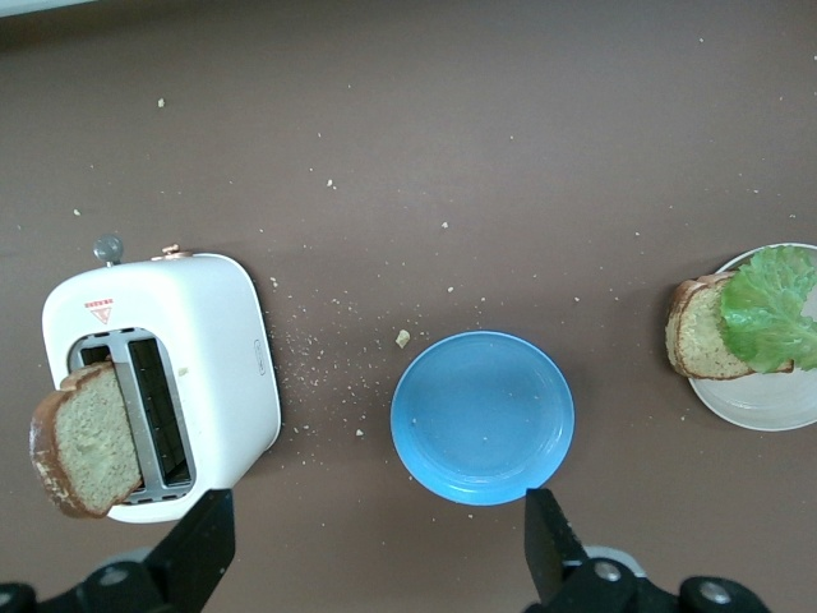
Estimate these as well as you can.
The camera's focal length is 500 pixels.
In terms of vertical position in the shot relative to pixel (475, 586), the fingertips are further up.
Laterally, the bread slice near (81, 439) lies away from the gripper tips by 9.2 in left.
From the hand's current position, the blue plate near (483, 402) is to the right.
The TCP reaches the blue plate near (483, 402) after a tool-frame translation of 3.5 in right, 2.8 in down and 15.0 in forward.
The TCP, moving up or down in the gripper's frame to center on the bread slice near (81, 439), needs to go 1.9 in down.
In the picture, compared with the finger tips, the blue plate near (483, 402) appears higher.
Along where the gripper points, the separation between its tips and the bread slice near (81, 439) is 7.6 in.
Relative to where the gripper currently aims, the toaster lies 7.0 in left and 1.4 in up.
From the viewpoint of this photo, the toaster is 15.5 in away.
